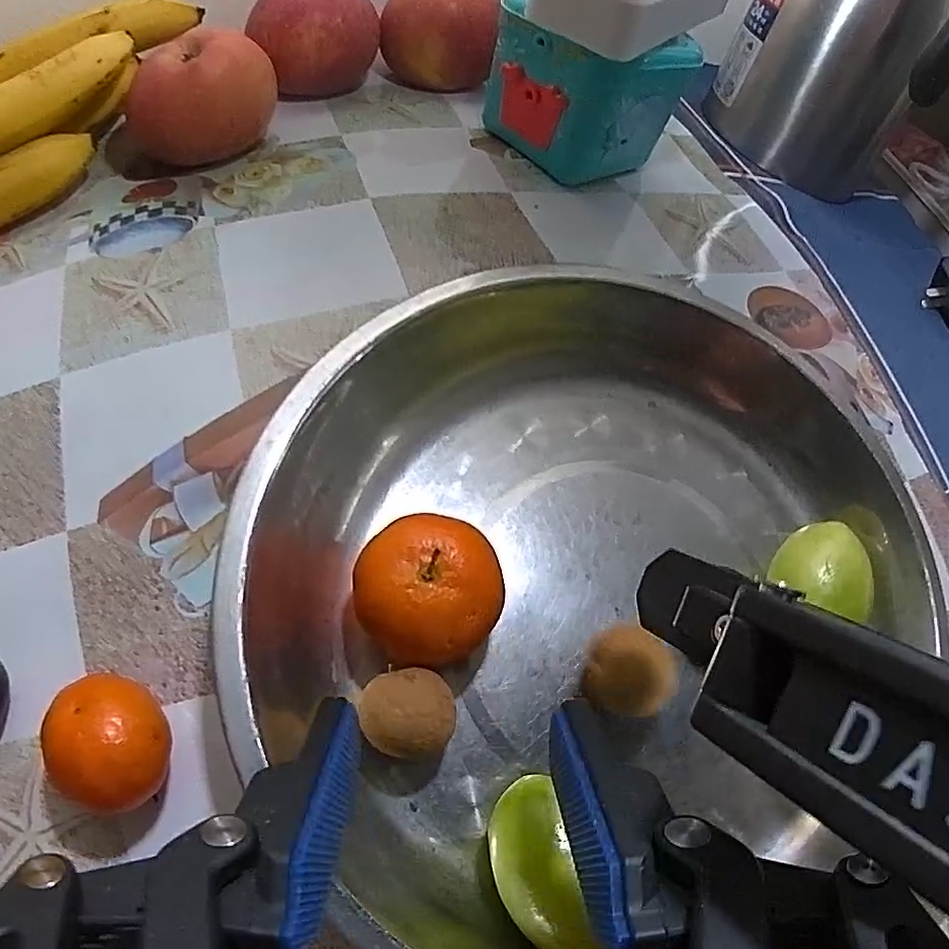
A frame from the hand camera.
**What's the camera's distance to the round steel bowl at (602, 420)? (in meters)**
Maybe 0.211 meters.

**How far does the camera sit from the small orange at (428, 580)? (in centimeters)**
About 15.0 centimeters from the camera.

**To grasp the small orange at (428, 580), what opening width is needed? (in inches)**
Looks like 1.5 inches.

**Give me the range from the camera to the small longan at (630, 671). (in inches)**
About 6.5 inches from the camera.

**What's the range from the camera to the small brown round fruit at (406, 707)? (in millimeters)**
Looks like 151 millimeters.

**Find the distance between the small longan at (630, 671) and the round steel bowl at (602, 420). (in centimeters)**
Straight line: 9.2 centimeters.

